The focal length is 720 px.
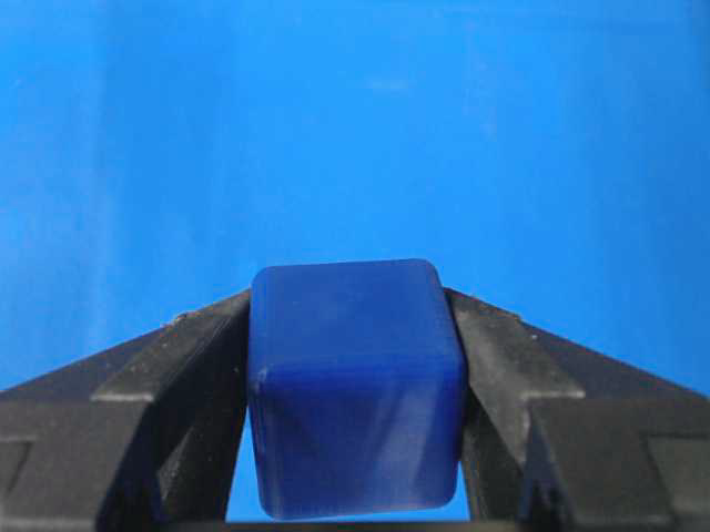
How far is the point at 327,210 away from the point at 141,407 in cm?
32.9

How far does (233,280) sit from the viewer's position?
0.395 meters

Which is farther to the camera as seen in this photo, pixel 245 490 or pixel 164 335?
pixel 245 490

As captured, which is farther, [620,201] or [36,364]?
[620,201]

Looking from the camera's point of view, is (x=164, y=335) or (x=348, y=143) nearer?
(x=164, y=335)

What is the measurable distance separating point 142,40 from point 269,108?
3.49 inches

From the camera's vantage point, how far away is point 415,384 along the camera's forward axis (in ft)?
0.395

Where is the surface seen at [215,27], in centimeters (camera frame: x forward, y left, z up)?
(44.2, 8.3, 15.3)

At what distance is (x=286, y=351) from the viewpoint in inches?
4.77

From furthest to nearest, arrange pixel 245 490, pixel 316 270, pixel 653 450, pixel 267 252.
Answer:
pixel 267 252 → pixel 245 490 → pixel 316 270 → pixel 653 450

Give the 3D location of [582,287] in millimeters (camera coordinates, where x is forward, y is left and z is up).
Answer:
(407, -131, -7)

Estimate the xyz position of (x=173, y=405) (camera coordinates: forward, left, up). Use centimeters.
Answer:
(9.5, 2.3, -1.7)

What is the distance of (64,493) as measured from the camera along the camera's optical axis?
78 millimetres

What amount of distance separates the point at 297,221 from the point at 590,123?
18.9cm

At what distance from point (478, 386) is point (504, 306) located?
0.927ft

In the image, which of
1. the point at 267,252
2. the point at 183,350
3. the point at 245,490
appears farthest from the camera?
the point at 267,252

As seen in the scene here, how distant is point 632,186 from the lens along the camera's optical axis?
42.7cm

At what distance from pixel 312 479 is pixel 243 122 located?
0.326 m

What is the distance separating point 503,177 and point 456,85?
0.215 ft

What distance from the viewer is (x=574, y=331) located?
0.399 m

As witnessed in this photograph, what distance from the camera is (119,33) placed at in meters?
0.436

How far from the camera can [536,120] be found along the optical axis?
437 mm

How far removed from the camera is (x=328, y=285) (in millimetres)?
137
